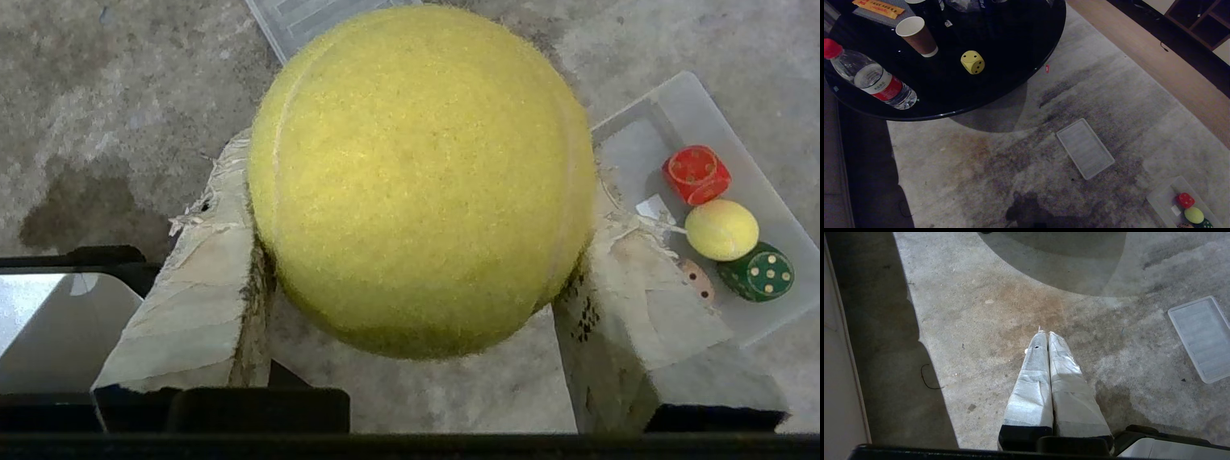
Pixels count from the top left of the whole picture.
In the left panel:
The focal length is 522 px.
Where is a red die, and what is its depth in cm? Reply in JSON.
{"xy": [696, 173], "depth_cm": 54.8}
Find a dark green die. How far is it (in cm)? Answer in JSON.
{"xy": [757, 272], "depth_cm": 53.9}
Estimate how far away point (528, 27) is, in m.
0.623
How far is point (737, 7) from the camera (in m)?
0.610
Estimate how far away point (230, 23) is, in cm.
65.3
